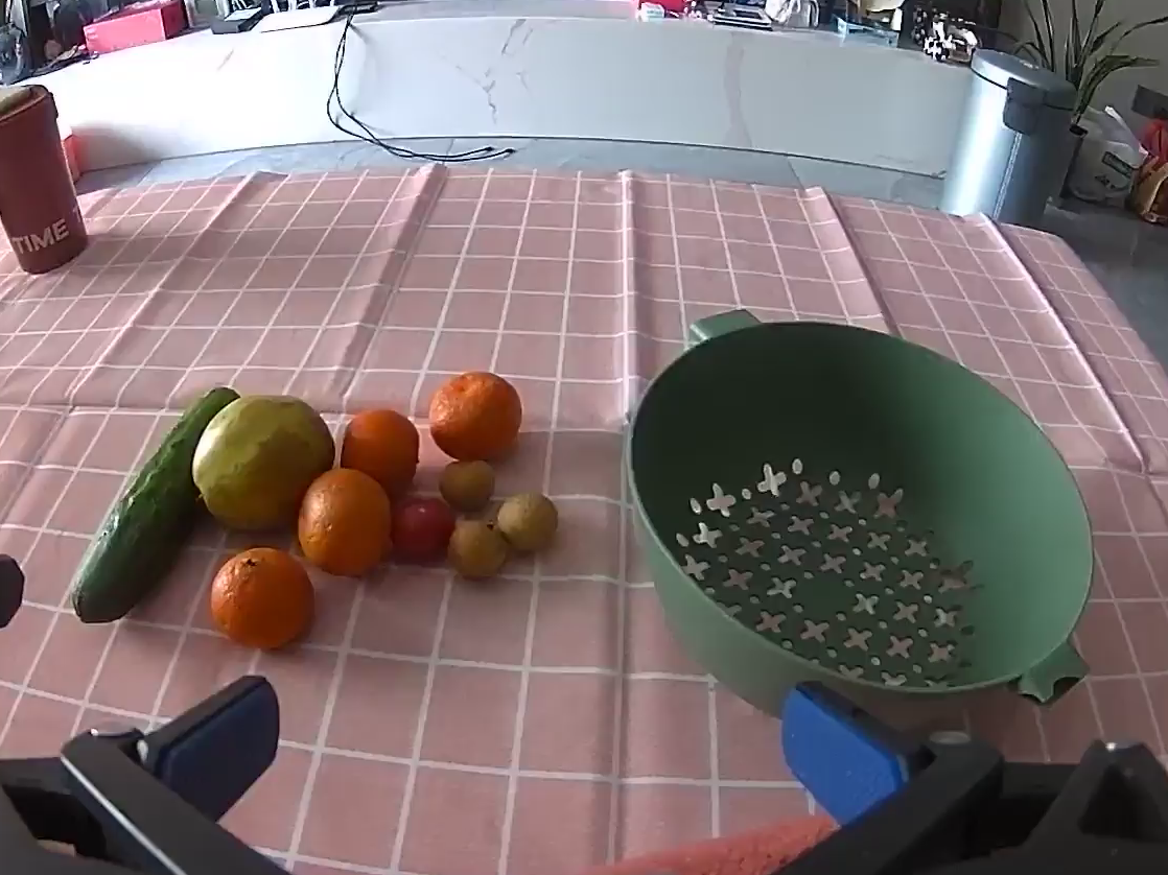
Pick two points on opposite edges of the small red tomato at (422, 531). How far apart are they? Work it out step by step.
True span ≈ 2.9 cm
Opposite edges: (419, 560), (427, 496)
Apparent span = sqrt((427 - 419)^2 + (560 - 496)^2) = 64 px
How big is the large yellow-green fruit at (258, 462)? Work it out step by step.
True span ≈ 6.5 cm
Opposite edges: (219, 520), (300, 401)
Apparent span = sqrt((300 - 219)^2 + (520 - 401)^2) = 144 px
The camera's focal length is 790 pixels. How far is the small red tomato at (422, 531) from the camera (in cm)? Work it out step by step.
Depth = focal length * true span / apparent span = 790 * 2.9 / 64 = 35.8 cm
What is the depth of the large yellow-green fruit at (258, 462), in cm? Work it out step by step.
Depth = focal length * true span / apparent span = 790 * 6.5 / 144 = 35.7 cm
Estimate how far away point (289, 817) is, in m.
0.27
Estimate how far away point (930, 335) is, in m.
0.47
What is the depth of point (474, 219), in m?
0.57
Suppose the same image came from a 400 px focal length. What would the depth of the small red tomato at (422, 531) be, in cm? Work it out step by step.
Depth = focal length * true span / apparent span = 400 * 2.9 / 64 = 18.1 cm
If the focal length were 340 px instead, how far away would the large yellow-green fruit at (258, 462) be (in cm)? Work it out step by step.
Depth = focal length * true span / apparent span = 340 * 6.5 / 144 = 15.3 cm
